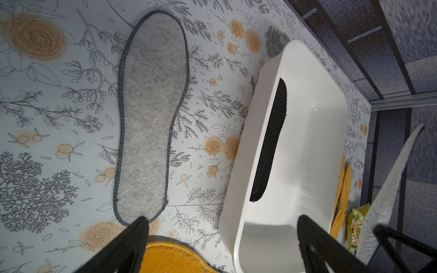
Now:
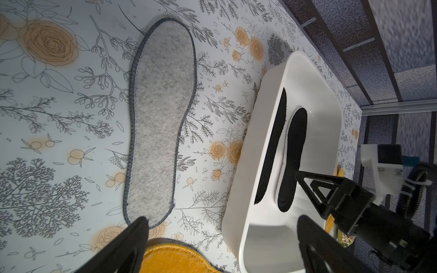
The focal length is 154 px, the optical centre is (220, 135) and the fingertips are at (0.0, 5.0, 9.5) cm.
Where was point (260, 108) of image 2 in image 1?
[256, 102]
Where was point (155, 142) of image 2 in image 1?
[145, 137]
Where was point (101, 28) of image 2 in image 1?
[89, 21]
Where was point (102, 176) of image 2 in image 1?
[92, 171]
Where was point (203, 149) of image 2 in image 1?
[198, 145]
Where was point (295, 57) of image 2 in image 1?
[294, 47]
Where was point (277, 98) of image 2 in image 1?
[274, 89]
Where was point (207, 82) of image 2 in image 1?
[200, 75]
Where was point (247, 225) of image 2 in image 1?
[243, 224]
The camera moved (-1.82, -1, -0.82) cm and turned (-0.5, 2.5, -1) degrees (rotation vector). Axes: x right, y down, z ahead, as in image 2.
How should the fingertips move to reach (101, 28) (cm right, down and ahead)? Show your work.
Same point in image 1: (89, 21)
Lens distortion: small
Corrected for the turn = (89, 21) rotated by (0.5, -2.5, 1) degrees = (78, 12)
Shift in x = 78 - 101 = -23 px
Pixels from centre = 78 - 220 = -142 px
Depth = (focal length * move right - pixels from centre * move ahead) / shift = (154 * (-1.82) - (-142) * (-0.82)) / (-23) = (-280.28 - 116.44) / (-23) = -396.72 / (-23) = 17.2 cm
Right of the camera: about -13.4 cm
Down from the camera: about -11.3 cm
From the fingertips = (right, down, depth) - fingertips = (-13.4, -11.3, 17.2) - (0.0, 5.0, 9.5) = (-13.4, -16.3, 7.7) cm
Would the fingertips close on that exact spot? no
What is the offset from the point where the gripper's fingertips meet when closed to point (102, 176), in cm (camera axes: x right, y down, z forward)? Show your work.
Same point in image 1: (92, 171)
Lens distortion: small
Corrected for the turn = (92, 171) rotated by (0.5, -2.5, 1) degrees = (80, 169)
Shift in x = 80 - 102 = -22 px
Pixels from centre = 80 - 220 = -140 px
Depth = (focal length * move right - pixels from centre * move ahead) / shift = (154 * (-1.82) - (-140) * (-0.82)) / (-22) = (-280.28 - 114.8) / (-22) = -395.08 / (-22) = 18.0 cm
Right of the camera: about -13.9 cm
Down from the camera: about 4.5 cm
From the fingertips = (right, down, depth) - fingertips = (-13.9, 4.5, 18.0) - (0.0, 5.0, 9.5) = (-13.9, -0.5, 8.5) cm
Would the fingertips close on that exact spot? no
